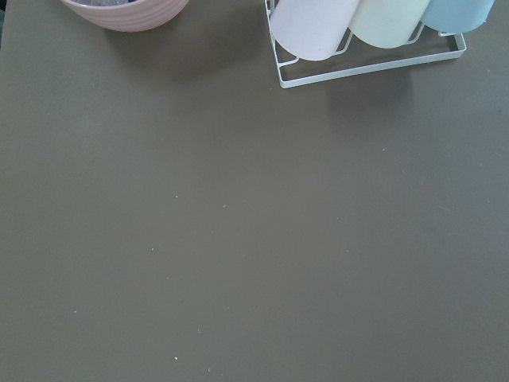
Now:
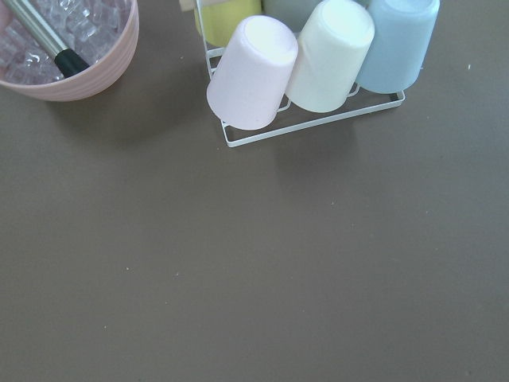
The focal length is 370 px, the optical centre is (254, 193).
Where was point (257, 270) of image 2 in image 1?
[302, 209]
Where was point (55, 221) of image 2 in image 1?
[109, 148]
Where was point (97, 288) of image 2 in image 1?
[146, 213]
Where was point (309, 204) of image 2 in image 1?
[359, 149]
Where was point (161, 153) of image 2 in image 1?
[214, 90]
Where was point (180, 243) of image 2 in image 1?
[228, 177]
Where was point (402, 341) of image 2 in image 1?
[445, 288]
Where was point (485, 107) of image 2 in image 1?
out of view
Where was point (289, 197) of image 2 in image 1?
[340, 140]
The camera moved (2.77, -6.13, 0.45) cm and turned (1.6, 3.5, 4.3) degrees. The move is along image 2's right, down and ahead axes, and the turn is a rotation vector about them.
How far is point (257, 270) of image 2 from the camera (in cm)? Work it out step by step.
In image 1: (302, 209)
Lens distortion: small
Corrected for the turn = (302, 209) rotated by (-1.6, -3.5, -4.3) degrees = (281, 216)
Shift in y = 216 - 270 = -54 px
Pixels from centre = 216 - 193 = 23 px
Depth = (focal length * move down - pixels from centre * move ahead) / shift = (370 * (-6.13) - 23 * 0.45) / (-54) = (-2268.1 - 10.35) / (-54) = -2278.45 / (-54) = 42.2 cm
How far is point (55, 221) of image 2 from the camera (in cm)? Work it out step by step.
In image 1: (109, 148)
Lens distortion: small
Corrected for the turn = (109, 148) rotated by (-1.6, -3.5, -4.3) degrees = (80, 169)
Shift in y = 169 - 221 = -52 px
Pixels from centre = 169 - 193 = -24 px
Depth = (focal length * move down - pixels from centre * move ahead) / shift = (370 * (-6.13) - (-24) * 0.45) / (-52) = (-2268.1 - (-10.8)) / (-52) = -2257.3 / (-52) = 43.4 cm
